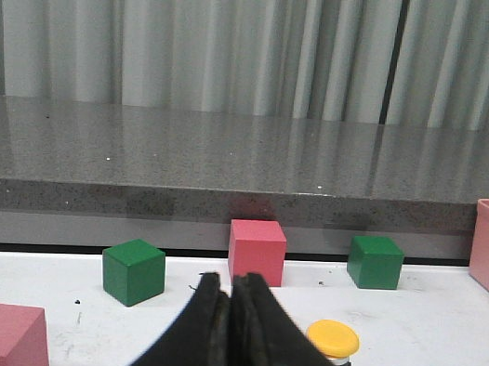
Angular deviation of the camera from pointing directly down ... 73 degrees
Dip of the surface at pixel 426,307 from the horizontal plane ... 0 degrees
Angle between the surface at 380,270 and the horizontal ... 89 degrees
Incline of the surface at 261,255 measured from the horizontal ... 89 degrees
